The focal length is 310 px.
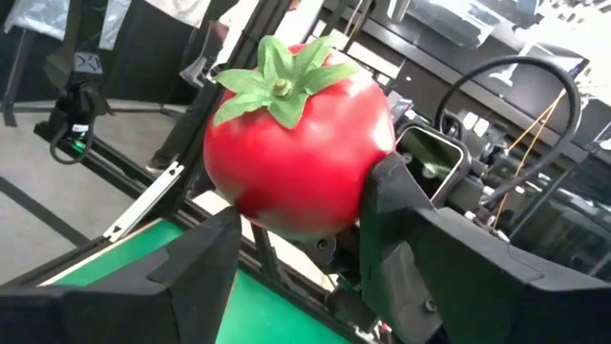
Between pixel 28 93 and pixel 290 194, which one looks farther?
pixel 28 93

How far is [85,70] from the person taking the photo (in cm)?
51.8

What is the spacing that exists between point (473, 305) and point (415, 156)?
0.422ft

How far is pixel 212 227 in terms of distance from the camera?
86 mm

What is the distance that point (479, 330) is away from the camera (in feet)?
0.238

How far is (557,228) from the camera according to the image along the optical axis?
3.637 metres

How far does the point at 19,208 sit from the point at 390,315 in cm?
194.1

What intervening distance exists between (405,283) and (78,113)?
65.2 centimetres

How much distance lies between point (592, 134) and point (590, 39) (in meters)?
0.977

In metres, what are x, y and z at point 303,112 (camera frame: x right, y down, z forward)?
(0.000, -0.016, 0.084)

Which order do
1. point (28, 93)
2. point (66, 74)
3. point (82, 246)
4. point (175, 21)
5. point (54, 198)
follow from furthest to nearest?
point (175, 21) → point (28, 93) → point (54, 198) → point (66, 74) → point (82, 246)

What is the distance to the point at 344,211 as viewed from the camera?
92mm

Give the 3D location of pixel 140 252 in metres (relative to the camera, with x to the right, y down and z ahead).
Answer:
(-0.241, 0.119, 0.458)

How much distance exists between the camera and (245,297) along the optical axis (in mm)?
498

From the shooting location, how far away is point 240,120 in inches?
3.49

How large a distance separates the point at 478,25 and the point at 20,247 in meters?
4.047

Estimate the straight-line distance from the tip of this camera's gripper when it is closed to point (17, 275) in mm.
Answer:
401

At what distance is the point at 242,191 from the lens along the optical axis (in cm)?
9.2

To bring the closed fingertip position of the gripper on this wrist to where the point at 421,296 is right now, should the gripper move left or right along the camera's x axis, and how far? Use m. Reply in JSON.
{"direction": "right", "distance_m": 0.034}

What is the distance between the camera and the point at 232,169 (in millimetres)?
90

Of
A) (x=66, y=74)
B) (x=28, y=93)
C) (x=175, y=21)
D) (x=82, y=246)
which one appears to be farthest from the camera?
(x=175, y=21)

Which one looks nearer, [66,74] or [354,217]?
[354,217]

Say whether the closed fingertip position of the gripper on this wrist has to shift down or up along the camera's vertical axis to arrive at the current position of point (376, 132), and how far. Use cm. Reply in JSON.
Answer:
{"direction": "up", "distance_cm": 3.0}

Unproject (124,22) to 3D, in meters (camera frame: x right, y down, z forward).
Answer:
(-1.437, -1.197, 2.474)

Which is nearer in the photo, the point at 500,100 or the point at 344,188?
the point at 344,188

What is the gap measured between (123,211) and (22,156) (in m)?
1.784

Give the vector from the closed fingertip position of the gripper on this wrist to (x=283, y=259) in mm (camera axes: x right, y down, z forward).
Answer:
(-54, 161, 533)
